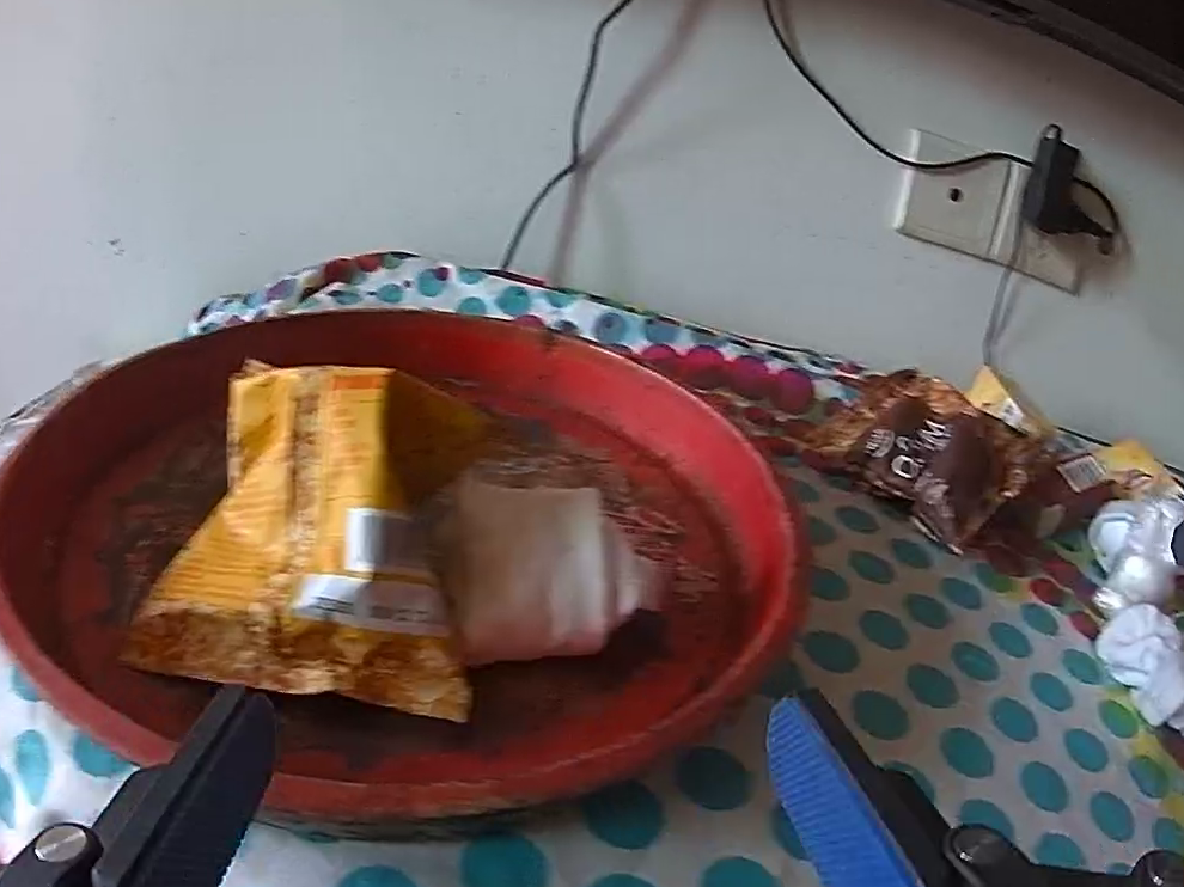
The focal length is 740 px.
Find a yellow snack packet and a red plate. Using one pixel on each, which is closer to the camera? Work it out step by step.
Yellow snack packet: pixel (303, 587), depth ≈ 21.2 cm
Red plate: pixel (84, 517), depth ≈ 27.6 cm
Depths: 21.2 < 27.6
Answer: yellow snack packet
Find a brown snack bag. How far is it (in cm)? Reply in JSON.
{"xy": [914, 441], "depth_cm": 34.8}
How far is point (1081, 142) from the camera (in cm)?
40.9
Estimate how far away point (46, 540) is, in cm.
25.3
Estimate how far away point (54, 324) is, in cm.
75.2
